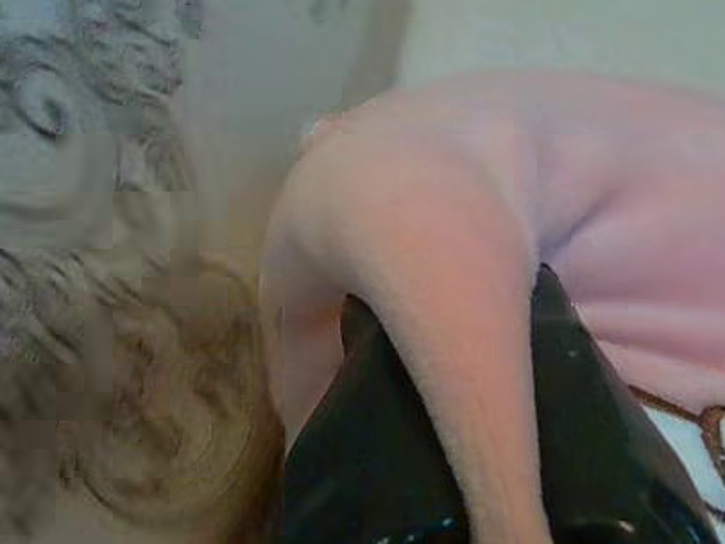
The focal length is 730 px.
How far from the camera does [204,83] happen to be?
0.323m

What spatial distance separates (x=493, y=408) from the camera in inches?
2.41

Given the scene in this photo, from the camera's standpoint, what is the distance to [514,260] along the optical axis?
0.245 ft

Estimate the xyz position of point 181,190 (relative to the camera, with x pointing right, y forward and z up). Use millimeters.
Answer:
(-71, 291, 32)

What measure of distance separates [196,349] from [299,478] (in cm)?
22.3

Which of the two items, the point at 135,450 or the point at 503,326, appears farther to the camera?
the point at 135,450

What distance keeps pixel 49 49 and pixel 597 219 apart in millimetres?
187

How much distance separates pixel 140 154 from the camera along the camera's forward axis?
27.1 cm

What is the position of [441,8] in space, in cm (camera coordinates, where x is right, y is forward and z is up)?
(8.8, 79.3, 29.4)

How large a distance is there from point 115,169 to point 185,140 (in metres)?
0.050

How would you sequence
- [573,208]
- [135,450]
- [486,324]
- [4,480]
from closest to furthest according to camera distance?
[486,324], [573,208], [4,480], [135,450]

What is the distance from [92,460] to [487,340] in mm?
186

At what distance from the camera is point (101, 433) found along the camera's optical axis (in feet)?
0.743

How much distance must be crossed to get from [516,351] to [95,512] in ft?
0.620

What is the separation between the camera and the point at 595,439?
0.061m

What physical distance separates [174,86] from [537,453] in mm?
271

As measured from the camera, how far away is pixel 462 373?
0.063 metres

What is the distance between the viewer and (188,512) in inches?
10.12

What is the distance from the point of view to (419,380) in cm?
6.4

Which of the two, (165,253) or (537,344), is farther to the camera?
(165,253)

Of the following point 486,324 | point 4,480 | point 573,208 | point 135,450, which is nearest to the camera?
point 486,324

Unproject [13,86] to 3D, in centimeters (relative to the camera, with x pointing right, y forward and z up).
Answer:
(-10.0, 21.3, 5.3)
